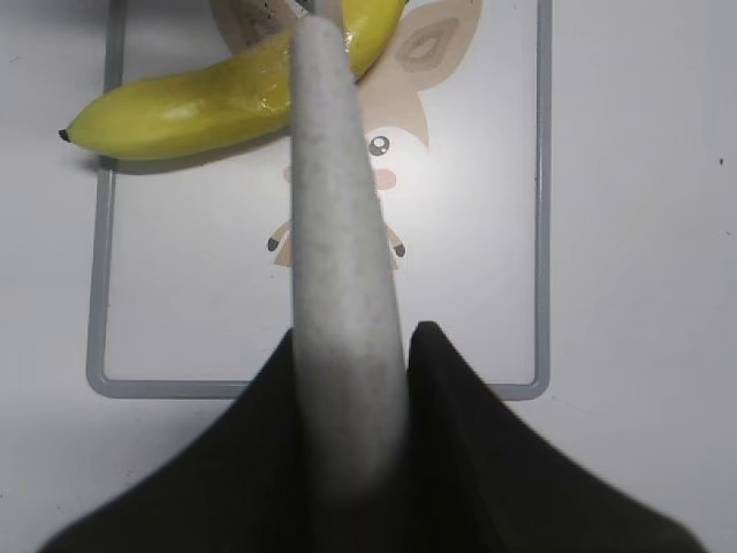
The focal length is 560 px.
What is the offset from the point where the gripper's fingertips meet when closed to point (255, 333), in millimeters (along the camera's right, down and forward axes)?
(-55, 12, 151)

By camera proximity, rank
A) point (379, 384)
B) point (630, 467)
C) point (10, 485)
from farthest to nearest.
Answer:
point (630, 467), point (10, 485), point (379, 384)

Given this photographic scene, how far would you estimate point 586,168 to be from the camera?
29.6 cm

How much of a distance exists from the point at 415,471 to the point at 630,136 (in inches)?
10.31

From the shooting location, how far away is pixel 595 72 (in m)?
0.298

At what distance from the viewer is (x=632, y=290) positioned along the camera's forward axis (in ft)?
0.967

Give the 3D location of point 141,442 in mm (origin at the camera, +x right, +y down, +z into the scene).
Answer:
(-109, 89, 271)

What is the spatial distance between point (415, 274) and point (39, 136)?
19.3 cm

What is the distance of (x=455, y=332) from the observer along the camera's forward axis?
0.281m

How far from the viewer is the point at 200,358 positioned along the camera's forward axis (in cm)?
26.9

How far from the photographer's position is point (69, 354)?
27.0 centimetres

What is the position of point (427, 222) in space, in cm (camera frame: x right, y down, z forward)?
(2.9, -1.6, 28.3)

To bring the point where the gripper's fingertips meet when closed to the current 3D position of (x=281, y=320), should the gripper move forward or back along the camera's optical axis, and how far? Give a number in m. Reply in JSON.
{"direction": "forward", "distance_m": 0.153}

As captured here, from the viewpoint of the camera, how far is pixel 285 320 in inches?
10.78

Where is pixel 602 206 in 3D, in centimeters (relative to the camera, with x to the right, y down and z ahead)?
(12.1, -2.5, 29.5)

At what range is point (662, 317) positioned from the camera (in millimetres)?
295

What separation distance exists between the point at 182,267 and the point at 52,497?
12.2 cm

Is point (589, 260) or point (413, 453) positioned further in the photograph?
point (589, 260)

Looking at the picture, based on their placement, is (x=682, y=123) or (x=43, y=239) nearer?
(x=43, y=239)

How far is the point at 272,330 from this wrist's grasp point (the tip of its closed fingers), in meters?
0.159

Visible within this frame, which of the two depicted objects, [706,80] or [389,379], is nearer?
[389,379]

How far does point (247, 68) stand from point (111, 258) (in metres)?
0.110

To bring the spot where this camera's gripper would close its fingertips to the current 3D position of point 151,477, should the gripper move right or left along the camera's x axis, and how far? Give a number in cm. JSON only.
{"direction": "left", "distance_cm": 2.6}

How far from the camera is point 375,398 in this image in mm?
87

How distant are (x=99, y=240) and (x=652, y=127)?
0.284 meters

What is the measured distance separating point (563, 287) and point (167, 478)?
0.254m

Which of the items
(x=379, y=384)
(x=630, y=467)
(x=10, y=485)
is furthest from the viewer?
(x=630, y=467)
